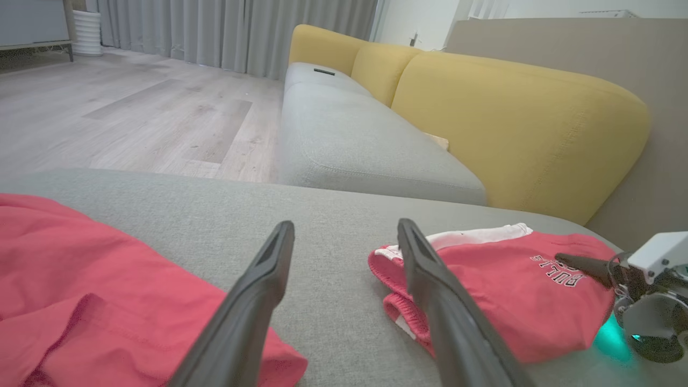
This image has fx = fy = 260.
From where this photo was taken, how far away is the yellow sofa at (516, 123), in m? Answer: 0.740
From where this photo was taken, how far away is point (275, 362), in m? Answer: 0.158
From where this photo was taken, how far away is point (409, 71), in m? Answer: 1.444
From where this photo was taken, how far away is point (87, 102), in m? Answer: 1.387
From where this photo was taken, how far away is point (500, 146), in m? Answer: 0.786
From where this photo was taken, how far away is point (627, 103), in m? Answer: 0.598
